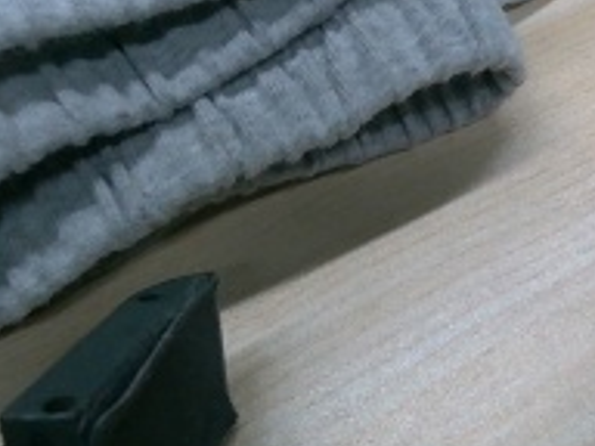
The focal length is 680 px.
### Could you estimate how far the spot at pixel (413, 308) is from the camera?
0.110 m

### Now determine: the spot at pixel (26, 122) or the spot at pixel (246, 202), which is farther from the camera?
the spot at pixel (246, 202)

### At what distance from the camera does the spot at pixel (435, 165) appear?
0.124 m

